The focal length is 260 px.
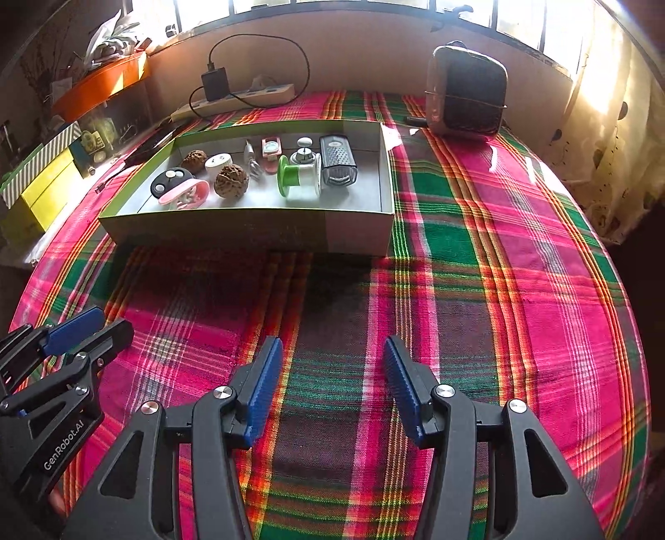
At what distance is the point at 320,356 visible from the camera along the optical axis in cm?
12.4

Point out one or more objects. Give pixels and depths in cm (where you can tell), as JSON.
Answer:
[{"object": "pink clip", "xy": [185, 194], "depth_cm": 17.9}, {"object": "black charger", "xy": [215, 84], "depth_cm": 35.0}, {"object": "shallow grey-green cardboard box", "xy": [249, 233], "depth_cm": 15.2}, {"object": "round white cap", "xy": [219, 163]}, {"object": "small heater", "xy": [468, 92], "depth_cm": 21.7}, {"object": "green-and-white spool", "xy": [300, 175], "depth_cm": 17.7}]

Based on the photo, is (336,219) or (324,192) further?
(324,192)

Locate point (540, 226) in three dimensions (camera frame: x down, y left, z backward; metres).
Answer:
(-0.050, -0.200, -0.179)

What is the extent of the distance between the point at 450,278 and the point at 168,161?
30.8 cm

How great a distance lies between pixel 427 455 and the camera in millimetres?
92

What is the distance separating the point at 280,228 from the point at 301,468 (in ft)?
0.421

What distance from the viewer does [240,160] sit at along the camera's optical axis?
0.239 m

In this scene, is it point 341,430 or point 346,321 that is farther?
point 346,321

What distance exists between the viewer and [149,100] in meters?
0.399

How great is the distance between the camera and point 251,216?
5.50 inches

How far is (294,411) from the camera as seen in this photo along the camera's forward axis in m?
0.108

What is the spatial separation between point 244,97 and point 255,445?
1.634ft

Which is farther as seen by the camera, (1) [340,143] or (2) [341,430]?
(1) [340,143]

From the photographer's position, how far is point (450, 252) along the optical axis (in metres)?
0.161

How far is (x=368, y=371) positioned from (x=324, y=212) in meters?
0.085

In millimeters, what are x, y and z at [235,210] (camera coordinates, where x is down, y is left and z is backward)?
(-39, 55, -137)

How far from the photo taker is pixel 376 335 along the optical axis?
0.427 feet
